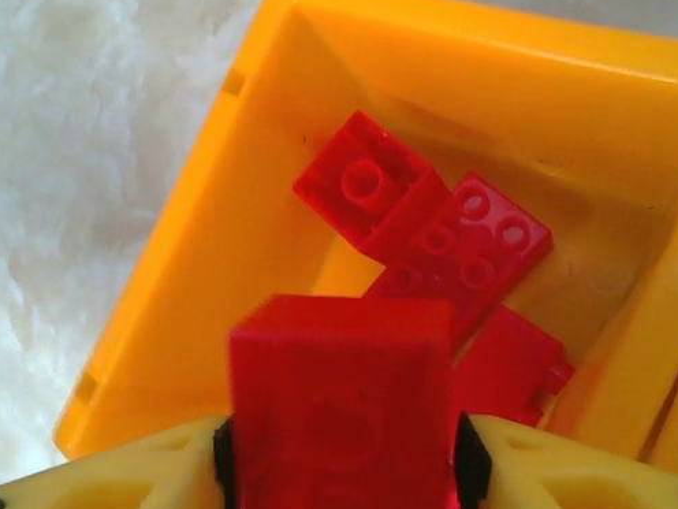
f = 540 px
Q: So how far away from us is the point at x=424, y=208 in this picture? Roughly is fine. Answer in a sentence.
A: The camera sees the point at x=424, y=208 at a depth of 16 cm.
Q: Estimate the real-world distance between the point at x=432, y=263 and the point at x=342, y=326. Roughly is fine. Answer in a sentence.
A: The distance from the point at x=432, y=263 to the point at x=342, y=326 is 8 cm.
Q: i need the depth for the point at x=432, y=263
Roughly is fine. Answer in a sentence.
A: The point at x=432, y=263 sits 16 cm from the camera.
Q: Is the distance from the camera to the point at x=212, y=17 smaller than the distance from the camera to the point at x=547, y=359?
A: No.
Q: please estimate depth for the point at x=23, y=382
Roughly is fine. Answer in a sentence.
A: The camera is separated from the point at x=23, y=382 by 26 cm.
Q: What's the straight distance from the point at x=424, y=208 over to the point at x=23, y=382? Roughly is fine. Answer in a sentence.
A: distance from the point at x=424, y=208 to the point at x=23, y=382 is roughly 22 cm
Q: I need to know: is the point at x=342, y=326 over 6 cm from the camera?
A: Yes.
